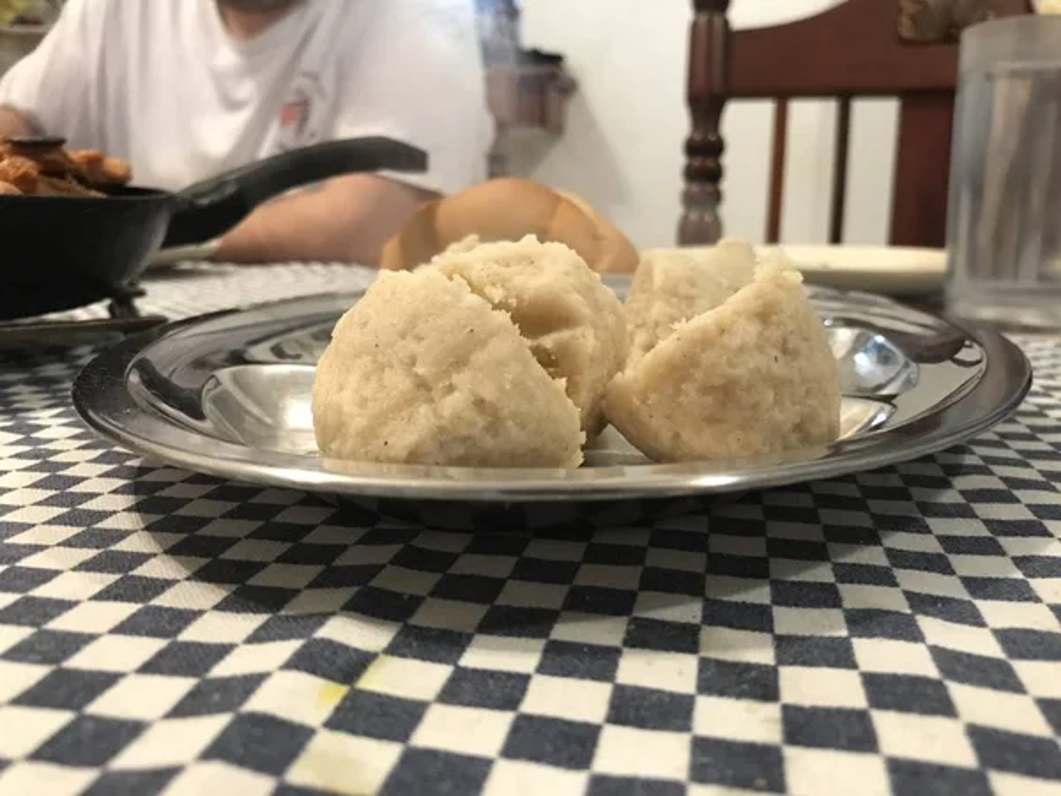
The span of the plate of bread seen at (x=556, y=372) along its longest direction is 10.6 inches.
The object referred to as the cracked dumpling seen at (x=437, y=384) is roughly 2.8 inches long.
